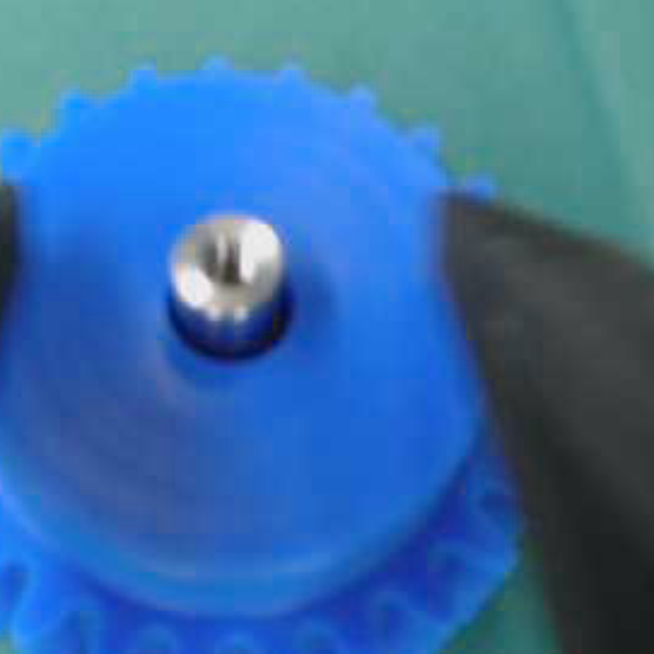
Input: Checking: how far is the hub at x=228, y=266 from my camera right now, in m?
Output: Around 0.168 m.
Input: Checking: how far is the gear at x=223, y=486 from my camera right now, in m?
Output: Around 0.162 m.
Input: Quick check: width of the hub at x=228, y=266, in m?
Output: Around 0.012 m.
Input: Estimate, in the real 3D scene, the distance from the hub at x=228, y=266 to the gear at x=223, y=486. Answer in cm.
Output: Around 2.3 cm.
